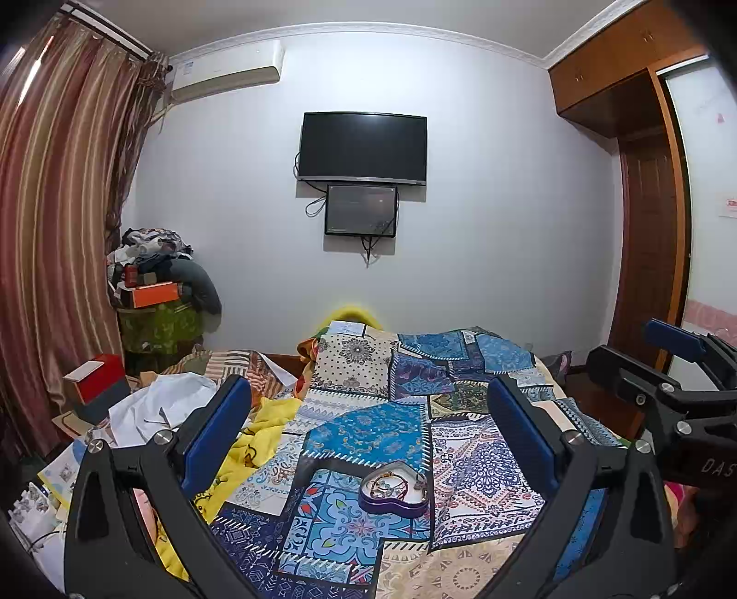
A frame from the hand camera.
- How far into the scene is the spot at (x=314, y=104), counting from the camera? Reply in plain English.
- It's about 1.47 metres away.
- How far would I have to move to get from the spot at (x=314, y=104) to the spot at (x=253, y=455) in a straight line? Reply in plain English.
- 1.83 metres or so.
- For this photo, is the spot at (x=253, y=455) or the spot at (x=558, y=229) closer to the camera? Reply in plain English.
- Closer: the spot at (x=253, y=455)
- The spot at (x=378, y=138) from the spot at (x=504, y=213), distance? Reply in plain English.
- Approximately 0.91 metres.
